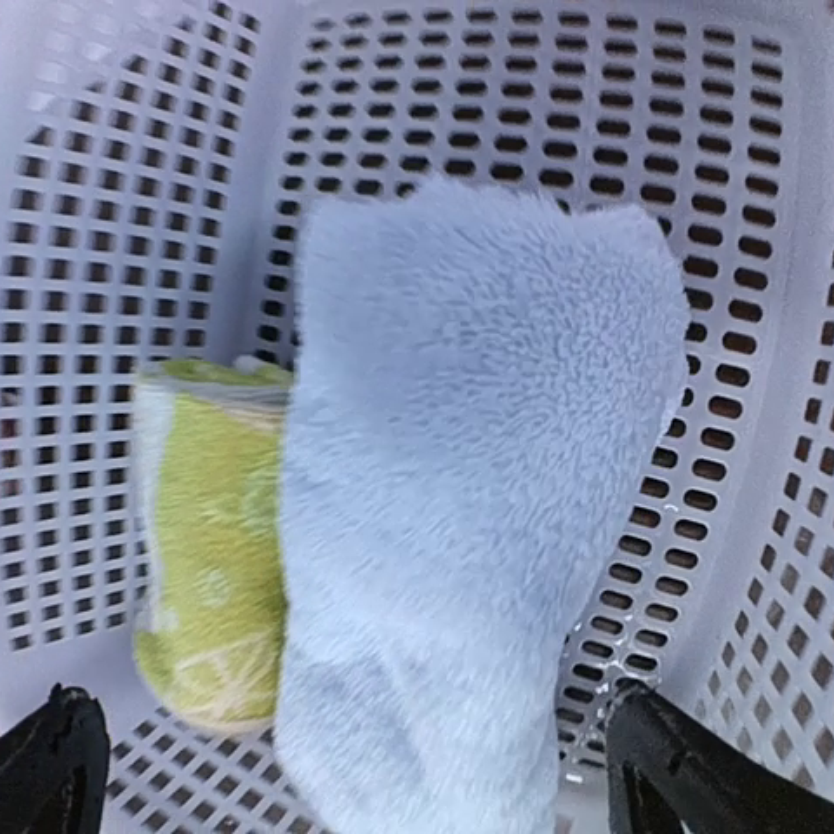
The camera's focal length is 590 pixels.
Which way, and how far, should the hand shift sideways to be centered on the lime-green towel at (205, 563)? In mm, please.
Probably 43 mm left.
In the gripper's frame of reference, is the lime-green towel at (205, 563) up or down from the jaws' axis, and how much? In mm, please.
You'd move 22 mm down.
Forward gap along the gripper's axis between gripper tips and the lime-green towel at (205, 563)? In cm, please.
7 cm forward.
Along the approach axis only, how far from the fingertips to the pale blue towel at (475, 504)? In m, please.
Approximately 0.04 m.
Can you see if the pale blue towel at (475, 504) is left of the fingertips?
No
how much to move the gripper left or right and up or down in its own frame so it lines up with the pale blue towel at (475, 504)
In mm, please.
Go 25 mm right and 23 mm up.
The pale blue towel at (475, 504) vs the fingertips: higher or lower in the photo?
The pale blue towel at (475, 504) is higher in the photo.
